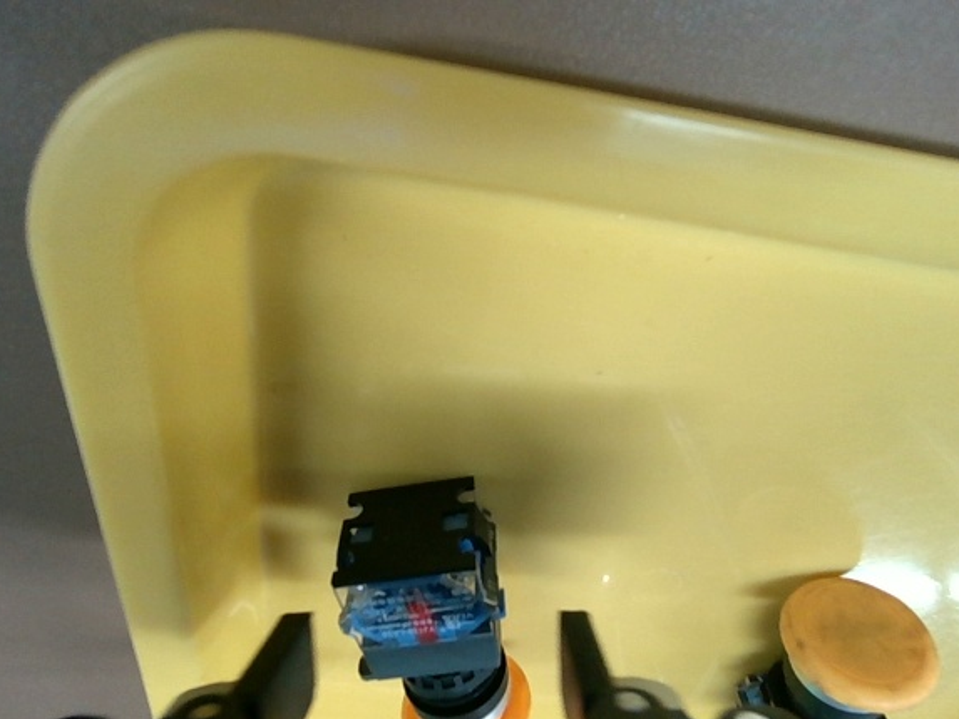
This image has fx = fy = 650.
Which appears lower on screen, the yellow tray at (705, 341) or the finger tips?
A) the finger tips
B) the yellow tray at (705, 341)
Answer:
A
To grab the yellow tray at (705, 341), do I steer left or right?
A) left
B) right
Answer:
B
